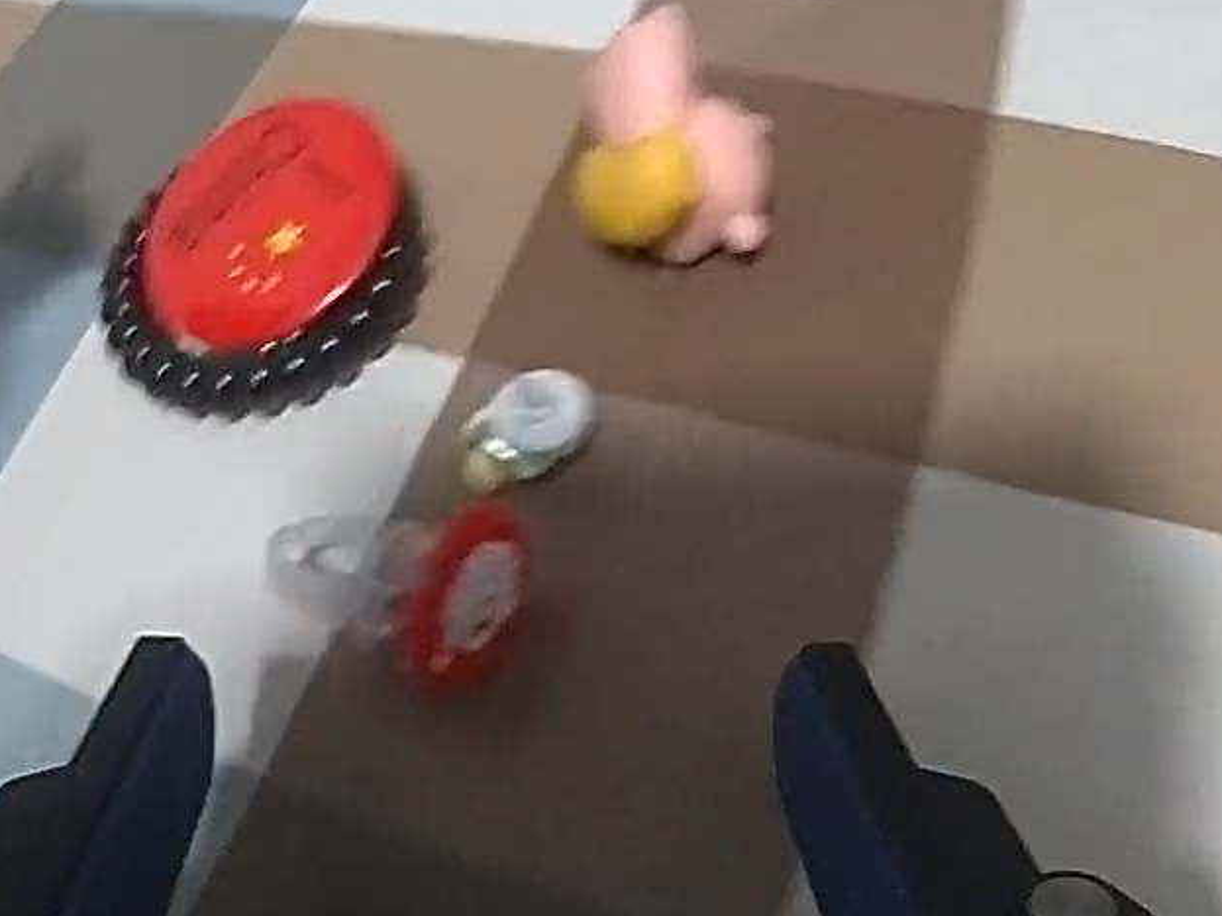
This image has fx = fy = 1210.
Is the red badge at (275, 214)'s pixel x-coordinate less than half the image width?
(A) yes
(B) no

(A)

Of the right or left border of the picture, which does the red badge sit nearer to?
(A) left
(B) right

(A)

